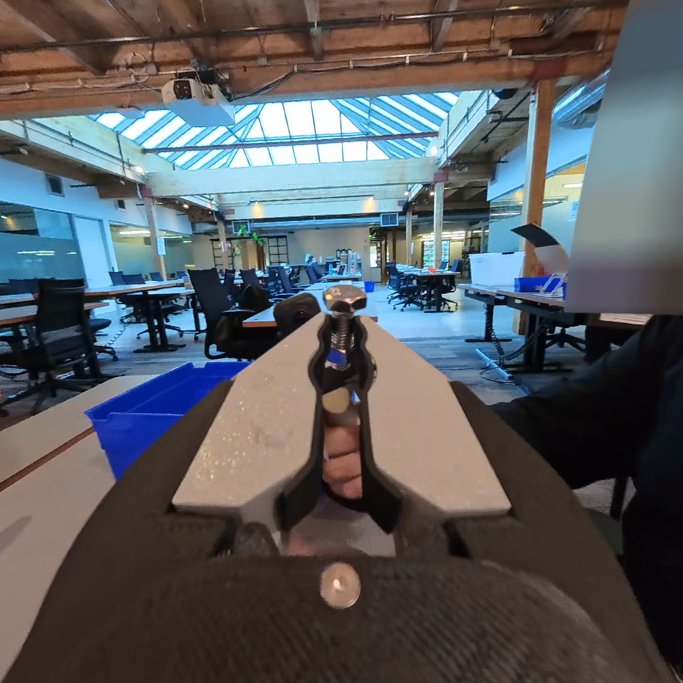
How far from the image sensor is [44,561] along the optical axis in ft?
1.030

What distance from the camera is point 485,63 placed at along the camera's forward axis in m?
3.707

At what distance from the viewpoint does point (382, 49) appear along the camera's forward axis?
369.2 centimetres

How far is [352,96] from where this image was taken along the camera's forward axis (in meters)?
3.964

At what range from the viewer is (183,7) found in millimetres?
3214

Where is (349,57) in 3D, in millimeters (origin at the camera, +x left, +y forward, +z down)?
(-97, 3687, -3000)

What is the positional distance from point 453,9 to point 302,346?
439.1cm

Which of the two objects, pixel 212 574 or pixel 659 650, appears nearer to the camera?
pixel 212 574

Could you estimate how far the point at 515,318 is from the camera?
454.4 cm

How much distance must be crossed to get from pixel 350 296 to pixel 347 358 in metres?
0.027

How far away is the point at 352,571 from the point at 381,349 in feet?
0.217

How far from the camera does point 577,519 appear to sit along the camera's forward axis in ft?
0.200

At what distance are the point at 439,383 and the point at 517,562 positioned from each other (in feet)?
0.151

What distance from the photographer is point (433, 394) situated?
0.090m

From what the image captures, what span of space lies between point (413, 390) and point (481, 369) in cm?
340.2

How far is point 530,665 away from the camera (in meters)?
0.041

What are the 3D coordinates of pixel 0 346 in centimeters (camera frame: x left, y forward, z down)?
(460.0, 464.2, 9.1)

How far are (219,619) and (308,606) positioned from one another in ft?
0.040

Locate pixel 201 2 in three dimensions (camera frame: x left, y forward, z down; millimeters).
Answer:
(1288, 3241, -3125)

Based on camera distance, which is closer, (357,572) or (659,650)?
(357,572)
